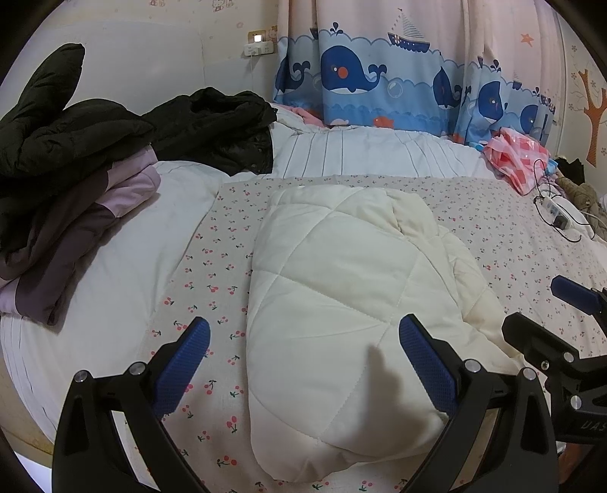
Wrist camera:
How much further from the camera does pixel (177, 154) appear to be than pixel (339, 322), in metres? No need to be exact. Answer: 0.32m.
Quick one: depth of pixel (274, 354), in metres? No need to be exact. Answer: 0.14m.
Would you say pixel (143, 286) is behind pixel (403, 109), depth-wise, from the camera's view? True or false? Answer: False.
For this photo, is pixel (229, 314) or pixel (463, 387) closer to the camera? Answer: Pixel (463, 387).
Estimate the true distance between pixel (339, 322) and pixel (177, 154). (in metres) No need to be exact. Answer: 0.55m.
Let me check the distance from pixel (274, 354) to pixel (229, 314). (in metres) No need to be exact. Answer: 0.15m.
